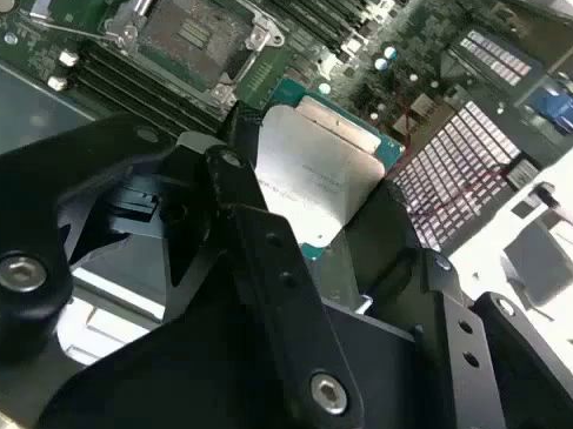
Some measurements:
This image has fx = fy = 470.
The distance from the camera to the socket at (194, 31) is 30.1cm.
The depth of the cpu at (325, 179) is 15.1cm.
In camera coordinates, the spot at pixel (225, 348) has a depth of 7.4cm.
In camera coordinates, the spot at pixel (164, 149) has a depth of 10.5cm.
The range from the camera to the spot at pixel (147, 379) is 6.4cm.
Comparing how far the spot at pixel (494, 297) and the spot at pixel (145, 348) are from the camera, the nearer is the spot at pixel (145, 348).
